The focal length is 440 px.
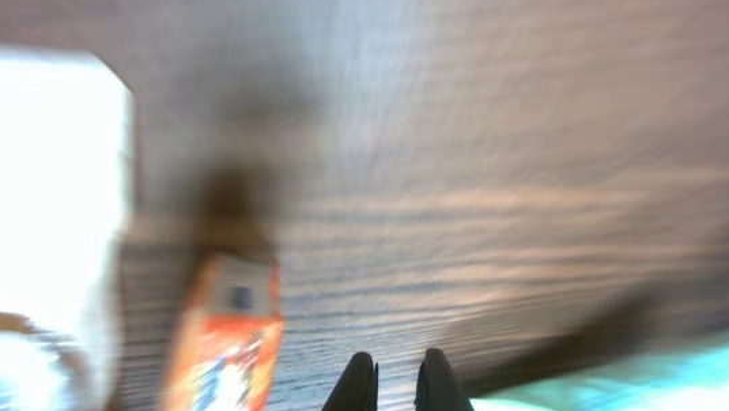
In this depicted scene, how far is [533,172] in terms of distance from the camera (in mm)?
185

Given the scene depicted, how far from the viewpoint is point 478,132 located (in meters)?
0.178

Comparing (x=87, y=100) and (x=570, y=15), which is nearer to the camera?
(x=87, y=100)

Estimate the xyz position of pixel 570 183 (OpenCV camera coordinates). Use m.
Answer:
(0.091, -0.010, 0.189)

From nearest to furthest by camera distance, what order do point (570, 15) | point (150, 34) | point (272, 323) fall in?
point (272, 323) < point (150, 34) < point (570, 15)

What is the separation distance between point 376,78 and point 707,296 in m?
0.202

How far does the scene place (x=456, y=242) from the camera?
18.4 centimetres

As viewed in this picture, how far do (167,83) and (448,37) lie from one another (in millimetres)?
102

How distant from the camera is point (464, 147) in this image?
0.582ft

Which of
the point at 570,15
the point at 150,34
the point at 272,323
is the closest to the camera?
the point at 272,323

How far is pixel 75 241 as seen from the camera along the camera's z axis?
142 millimetres

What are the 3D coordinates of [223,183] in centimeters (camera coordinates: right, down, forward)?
(-5.1, -0.8, 16.4)

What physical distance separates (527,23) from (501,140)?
47 millimetres

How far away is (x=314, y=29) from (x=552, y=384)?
188mm

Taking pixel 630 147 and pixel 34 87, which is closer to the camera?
pixel 34 87

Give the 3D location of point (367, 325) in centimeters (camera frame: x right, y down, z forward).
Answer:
(0.2, 5.0, 18.3)

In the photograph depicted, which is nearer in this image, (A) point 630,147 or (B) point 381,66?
(B) point 381,66

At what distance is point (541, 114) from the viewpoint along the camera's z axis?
0.181 meters

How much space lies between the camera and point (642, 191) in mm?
196

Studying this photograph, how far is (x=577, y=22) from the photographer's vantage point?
0.177m

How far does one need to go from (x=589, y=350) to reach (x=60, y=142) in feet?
0.758

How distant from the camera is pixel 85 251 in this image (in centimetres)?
14.5

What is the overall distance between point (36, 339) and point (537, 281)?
0.620 ft
